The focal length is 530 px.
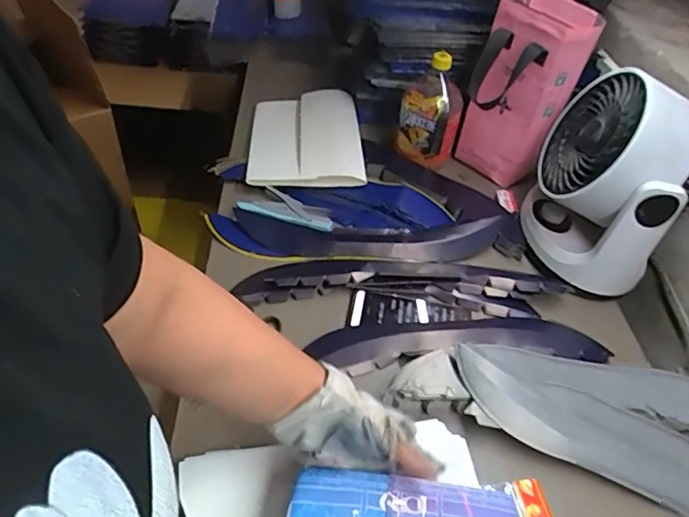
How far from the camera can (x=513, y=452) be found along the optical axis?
59.2 cm

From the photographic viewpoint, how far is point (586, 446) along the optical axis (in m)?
0.59

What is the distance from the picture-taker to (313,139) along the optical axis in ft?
3.21

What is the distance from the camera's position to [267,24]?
1327 millimetres

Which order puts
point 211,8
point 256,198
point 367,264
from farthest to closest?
point 211,8
point 256,198
point 367,264

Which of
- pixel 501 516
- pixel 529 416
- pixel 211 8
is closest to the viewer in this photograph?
pixel 501 516

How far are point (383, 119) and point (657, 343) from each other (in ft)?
2.02

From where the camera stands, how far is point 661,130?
64.3cm

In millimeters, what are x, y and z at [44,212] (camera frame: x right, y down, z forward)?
(-106, -16, 187)

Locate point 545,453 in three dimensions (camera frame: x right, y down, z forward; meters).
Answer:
(0.222, 0.215, 0.584)

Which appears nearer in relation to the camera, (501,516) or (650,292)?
(501,516)

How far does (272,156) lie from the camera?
37.75 inches

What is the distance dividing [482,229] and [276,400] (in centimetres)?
50.4

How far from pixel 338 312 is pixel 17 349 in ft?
1.91

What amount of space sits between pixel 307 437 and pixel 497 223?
504 millimetres

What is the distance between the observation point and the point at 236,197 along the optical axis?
2.896 ft

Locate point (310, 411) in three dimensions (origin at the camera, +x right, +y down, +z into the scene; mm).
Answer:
(-31, 140, 480)

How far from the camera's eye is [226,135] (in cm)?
177.5

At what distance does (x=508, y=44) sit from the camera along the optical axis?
0.81 meters

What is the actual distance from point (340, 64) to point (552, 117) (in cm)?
46.7

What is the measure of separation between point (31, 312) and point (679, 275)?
2.917ft

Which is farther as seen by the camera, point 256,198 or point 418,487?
point 256,198

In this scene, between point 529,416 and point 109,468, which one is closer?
point 109,468
